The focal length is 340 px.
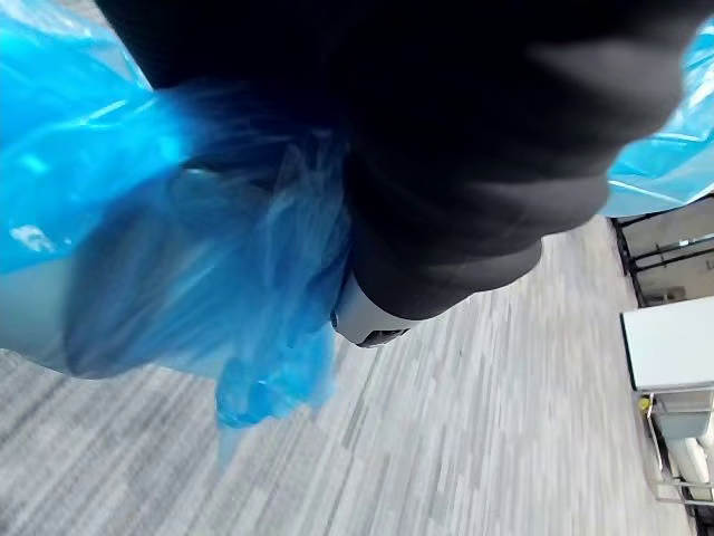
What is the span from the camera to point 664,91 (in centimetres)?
6.8

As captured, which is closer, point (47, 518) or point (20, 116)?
point (20, 116)

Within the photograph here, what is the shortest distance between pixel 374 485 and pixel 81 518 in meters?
0.539

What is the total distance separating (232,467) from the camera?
0.560m

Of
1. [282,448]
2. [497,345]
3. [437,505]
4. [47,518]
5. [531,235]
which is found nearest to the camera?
[531,235]

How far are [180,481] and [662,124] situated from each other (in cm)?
64.7

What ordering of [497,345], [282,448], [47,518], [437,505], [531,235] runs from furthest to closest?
1. [497,345]
2. [437,505]
3. [282,448]
4. [47,518]
5. [531,235]

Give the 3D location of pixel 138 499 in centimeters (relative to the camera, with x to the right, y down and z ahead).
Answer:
(-31.5, 30.5, 46.6)

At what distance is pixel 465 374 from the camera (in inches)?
45.03

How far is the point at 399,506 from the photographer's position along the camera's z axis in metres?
0.804

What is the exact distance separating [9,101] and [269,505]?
663 millimetres

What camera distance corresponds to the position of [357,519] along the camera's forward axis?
71.4 cm

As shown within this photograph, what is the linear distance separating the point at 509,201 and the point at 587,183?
2.1cm

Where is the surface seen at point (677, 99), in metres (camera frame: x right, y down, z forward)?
(0.085, -0.049, 0.091)

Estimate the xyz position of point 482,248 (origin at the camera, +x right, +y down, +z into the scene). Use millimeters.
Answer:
(34, -9, 97)

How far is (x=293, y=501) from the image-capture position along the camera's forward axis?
0.624 meters

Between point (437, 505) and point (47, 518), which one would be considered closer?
point (47, 518)

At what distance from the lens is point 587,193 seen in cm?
8.4

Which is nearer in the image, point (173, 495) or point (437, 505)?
point (173, 495)

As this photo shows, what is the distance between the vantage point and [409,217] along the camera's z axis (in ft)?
0.309

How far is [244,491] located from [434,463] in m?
0.550

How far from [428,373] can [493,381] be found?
0.406m

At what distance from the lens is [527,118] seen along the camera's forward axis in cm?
6.7
